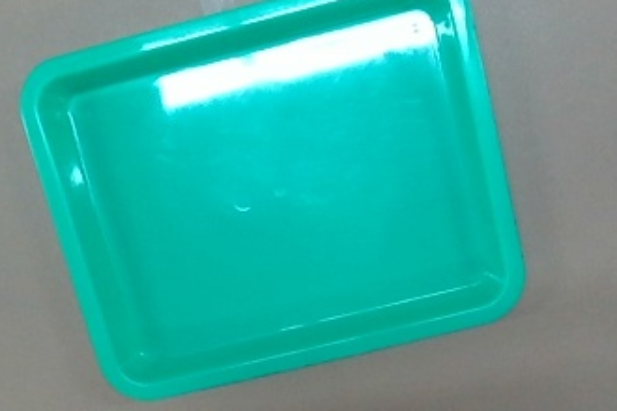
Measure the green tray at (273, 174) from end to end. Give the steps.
True size ≈ 32.5 cm
Edges: (61, 237), (495, 132)
Apparent size = √((495 − 61)² + (237 − 132)²) = 447 px
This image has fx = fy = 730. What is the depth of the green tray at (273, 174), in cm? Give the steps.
Distance = focal length × true size / apparent size = 730 × 32.5 / 447 = 53.1 cm
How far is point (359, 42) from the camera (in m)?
0.535
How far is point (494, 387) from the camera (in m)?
0.583
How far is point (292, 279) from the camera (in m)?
0.566
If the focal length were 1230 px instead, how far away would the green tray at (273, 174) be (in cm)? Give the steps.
Distance = focal length × true size / apparent size = 1230 × 32.5 / 447 = 89.4 cm
